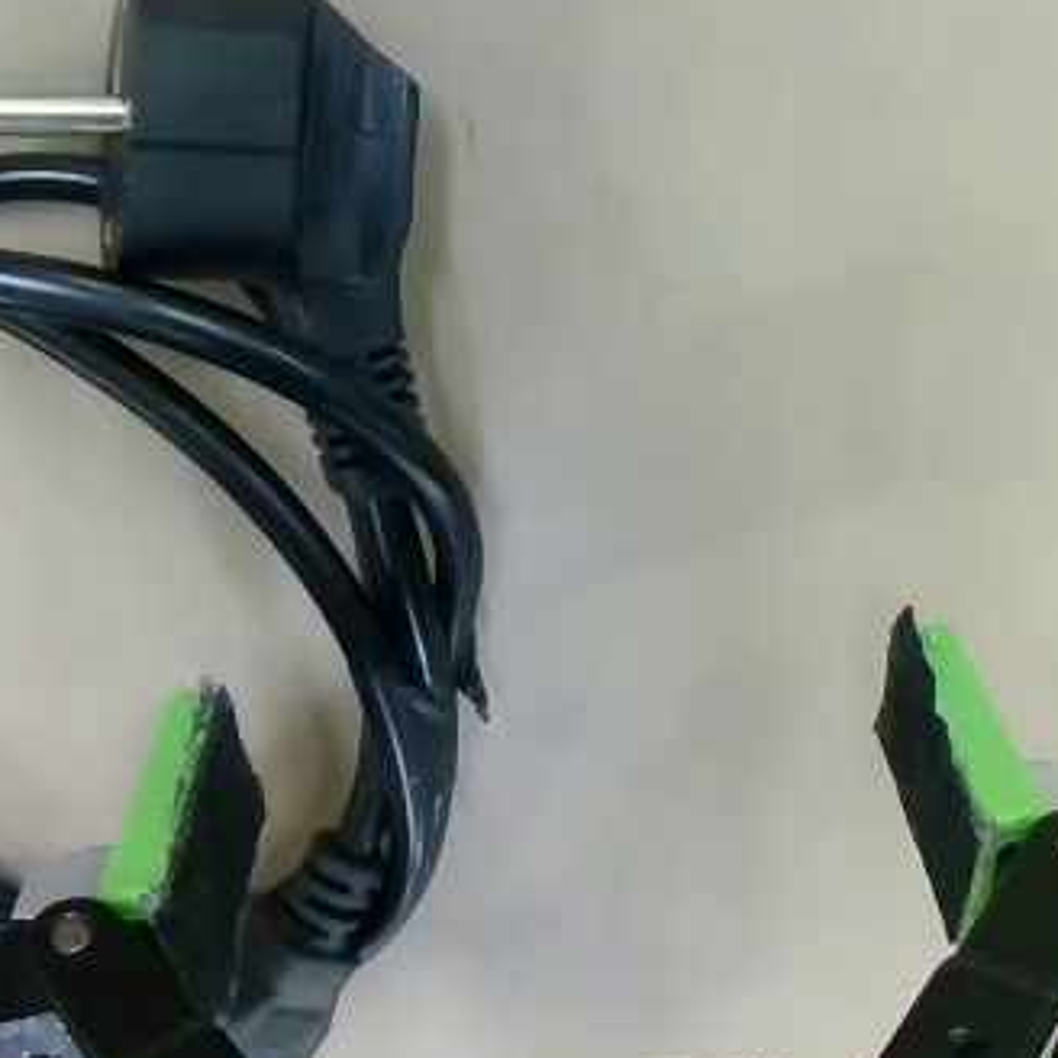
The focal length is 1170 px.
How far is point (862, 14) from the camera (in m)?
0.149
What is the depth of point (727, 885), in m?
0.193
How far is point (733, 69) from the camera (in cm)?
15.0
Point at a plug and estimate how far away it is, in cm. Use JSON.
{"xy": [253, 127], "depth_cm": 12.0}
